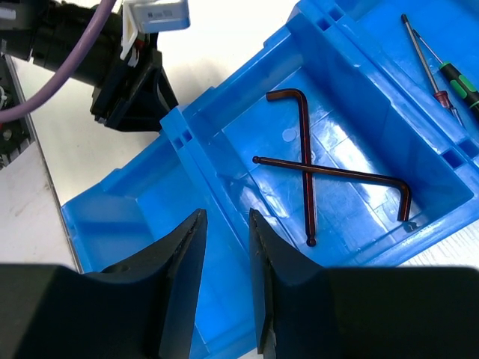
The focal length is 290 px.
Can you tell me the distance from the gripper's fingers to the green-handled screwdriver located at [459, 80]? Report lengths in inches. Distance from the fingertips to the green-handled screwdriver located at [459, 80]: 10.4 inches.
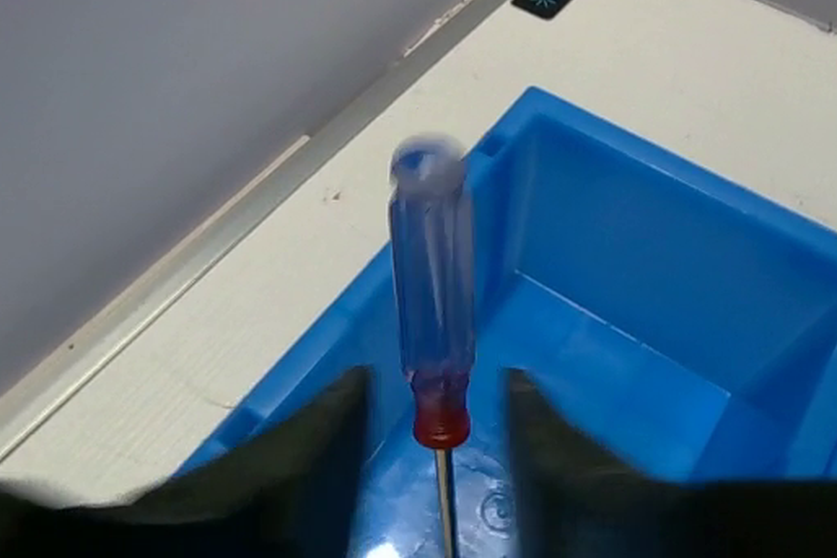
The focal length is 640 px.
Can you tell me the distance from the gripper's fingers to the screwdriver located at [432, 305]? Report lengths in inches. Distance from the fingertips to the screwdriver located at [432, 305]: 1.3 inches.
